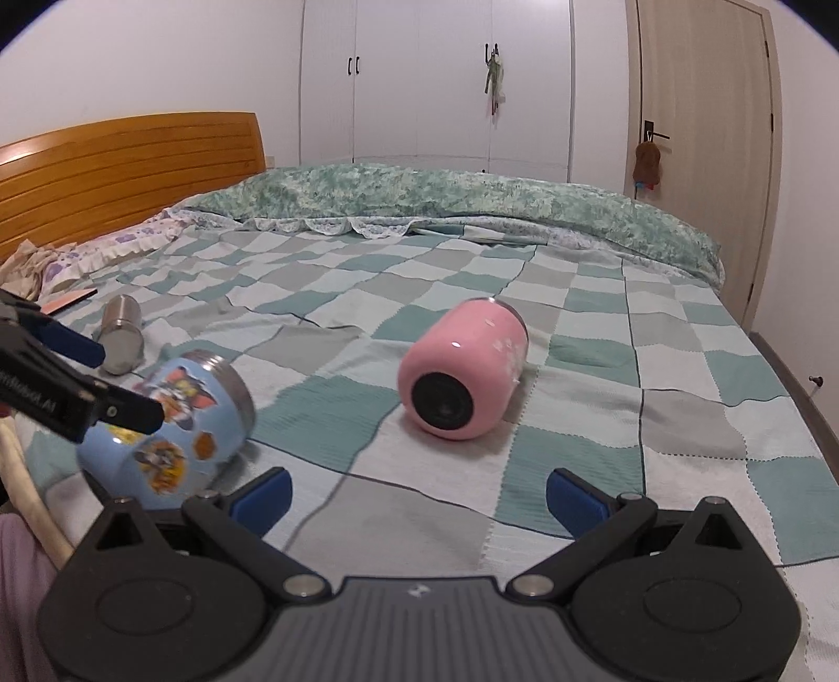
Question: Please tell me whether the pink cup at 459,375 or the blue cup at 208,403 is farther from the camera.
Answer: the pink cup

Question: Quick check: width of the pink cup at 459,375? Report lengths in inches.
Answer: about 2.9 in

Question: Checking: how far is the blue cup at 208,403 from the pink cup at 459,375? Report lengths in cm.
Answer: about 15.6 cm

